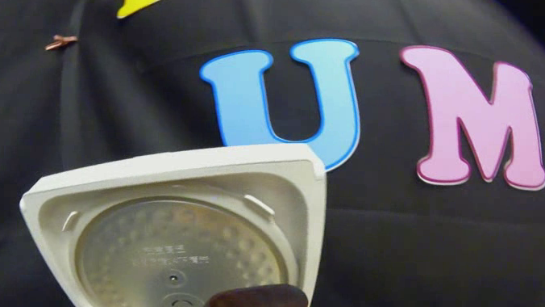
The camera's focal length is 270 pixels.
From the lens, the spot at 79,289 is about 14 cm away.
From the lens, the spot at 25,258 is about 44 cm away.
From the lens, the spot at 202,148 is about 57 cm away.
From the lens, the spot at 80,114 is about 57 cm away.
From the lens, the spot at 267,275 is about 17 cm away.
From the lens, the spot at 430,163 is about 42 cm away.
